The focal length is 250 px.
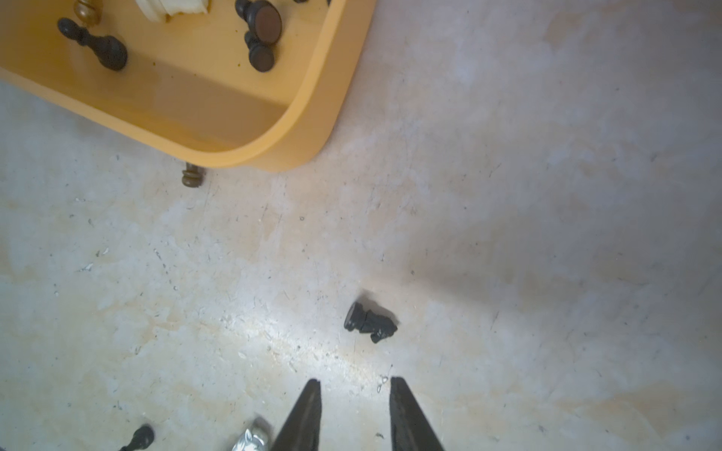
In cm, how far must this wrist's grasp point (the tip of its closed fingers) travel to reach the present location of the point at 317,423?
2.0

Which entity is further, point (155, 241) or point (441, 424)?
point (155, 241)

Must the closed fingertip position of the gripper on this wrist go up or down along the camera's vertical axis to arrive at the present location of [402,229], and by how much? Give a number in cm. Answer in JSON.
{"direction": "up", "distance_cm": 5.5}

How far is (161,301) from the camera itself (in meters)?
0.195

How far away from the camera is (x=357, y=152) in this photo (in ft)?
0.535

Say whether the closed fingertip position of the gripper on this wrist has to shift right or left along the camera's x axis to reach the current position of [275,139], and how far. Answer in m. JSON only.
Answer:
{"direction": "left", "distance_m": 0.034}

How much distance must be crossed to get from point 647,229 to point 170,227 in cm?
30.2

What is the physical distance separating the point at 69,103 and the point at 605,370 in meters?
0.308

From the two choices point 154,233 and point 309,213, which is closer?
point 309,213

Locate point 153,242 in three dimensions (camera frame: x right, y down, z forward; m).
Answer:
(-0.156, 0.005, 0.194)

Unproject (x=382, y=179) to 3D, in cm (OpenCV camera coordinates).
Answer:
(1.7, -3.3, 16.1)

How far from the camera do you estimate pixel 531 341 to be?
149 millimetres

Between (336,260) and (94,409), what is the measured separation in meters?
0.244

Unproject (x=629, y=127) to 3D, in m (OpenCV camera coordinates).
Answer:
(0.147, -0.055, 0.136)

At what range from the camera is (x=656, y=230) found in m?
0.136

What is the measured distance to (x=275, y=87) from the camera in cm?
16.9

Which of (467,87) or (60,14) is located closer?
(467,87)

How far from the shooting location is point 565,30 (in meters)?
0.140

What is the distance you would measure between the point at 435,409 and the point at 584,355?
9.0cm

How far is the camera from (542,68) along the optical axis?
14.2 centimetres

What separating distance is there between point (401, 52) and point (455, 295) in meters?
0.144

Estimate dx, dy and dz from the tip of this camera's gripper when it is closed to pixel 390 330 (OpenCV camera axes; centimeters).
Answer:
(2.0, 0.4, 6.2)

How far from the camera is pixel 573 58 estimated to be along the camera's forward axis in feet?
0.457

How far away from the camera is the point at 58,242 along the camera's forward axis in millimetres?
212

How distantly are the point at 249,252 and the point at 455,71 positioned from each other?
0.563 feet
